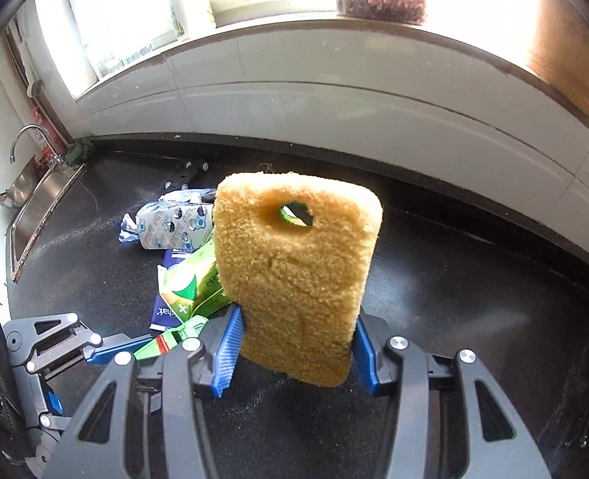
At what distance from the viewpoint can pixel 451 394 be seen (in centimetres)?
5.5

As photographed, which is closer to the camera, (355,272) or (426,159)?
(355,272)

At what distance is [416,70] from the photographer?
123mm

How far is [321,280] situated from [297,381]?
122mm

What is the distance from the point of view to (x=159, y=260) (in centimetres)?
23.3

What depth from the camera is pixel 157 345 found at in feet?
0.392

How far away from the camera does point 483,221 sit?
17.8 centimetres

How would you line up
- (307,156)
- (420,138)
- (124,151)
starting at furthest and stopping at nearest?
1. (124,151)
2. (307,156)
3. (420,138)

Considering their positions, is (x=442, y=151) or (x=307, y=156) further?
(x=307, y=156)

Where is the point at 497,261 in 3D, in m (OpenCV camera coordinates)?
(0.208, 0.022, 0.179)

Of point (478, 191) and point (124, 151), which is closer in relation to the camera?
point (478, 191)

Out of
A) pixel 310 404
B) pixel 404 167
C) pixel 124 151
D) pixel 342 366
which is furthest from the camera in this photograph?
pixel 124 151

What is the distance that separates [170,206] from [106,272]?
14.8cm

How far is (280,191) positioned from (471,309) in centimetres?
19.9

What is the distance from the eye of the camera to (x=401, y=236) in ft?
0.693

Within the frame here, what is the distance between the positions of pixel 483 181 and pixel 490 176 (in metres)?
0.010

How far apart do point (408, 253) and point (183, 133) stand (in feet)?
1.077

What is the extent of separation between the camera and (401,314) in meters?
0.174

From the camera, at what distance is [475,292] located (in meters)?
0.170

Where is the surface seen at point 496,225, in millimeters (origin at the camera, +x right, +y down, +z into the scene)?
(197, -14, 171)

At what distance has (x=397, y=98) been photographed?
5.91 inches

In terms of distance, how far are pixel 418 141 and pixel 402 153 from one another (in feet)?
0.068

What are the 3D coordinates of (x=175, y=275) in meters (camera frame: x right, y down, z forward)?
(-0.088, 0.027, 0.160)
